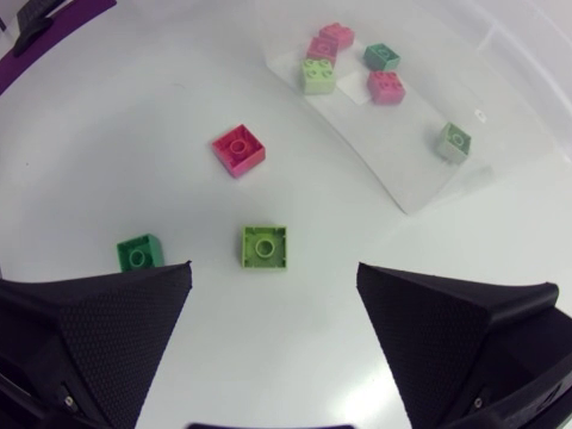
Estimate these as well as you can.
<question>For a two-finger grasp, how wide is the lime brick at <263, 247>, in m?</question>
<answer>Roughly 0.032 m.</answer>
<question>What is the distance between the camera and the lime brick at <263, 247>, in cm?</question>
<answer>It's roughly 19.5 cm from the lens.</answer>
